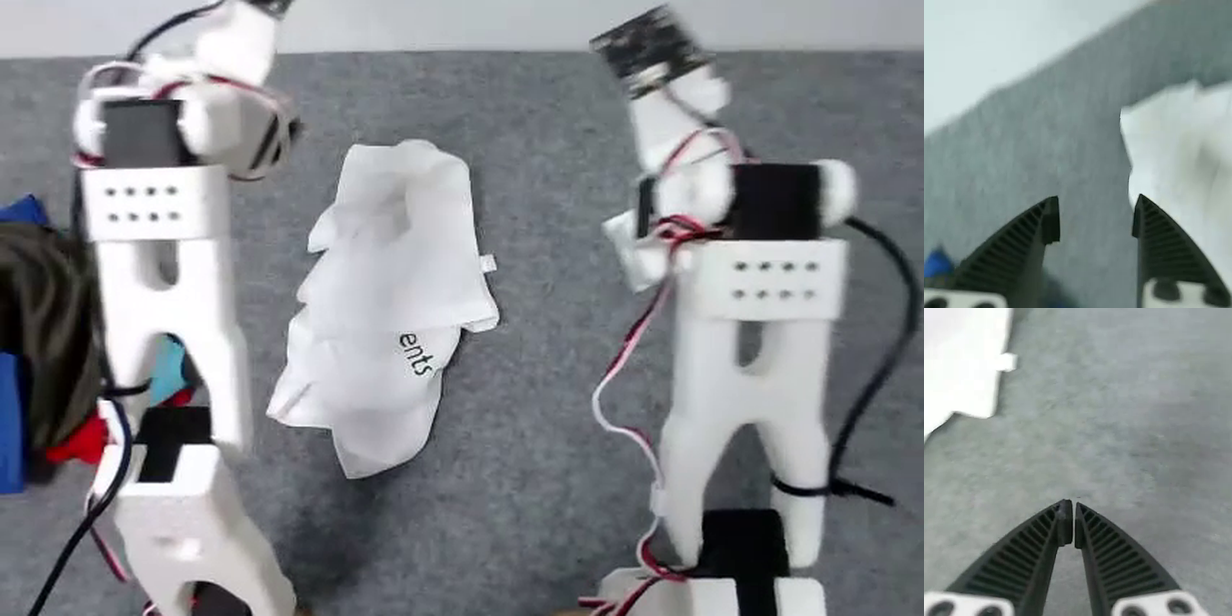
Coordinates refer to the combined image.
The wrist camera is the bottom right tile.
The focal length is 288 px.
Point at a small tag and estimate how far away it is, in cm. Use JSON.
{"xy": [1007, 362], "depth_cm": 27.4}
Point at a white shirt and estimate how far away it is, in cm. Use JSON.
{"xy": [939, 366], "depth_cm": 26.2}
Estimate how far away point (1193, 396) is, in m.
0.310
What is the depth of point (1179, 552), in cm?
31.5
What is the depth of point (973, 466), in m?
0.273
